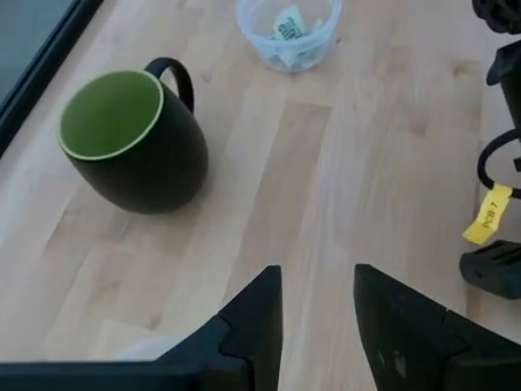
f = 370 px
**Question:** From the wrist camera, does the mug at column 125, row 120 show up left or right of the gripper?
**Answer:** left

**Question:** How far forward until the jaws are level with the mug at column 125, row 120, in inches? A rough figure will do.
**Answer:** ~8 inches

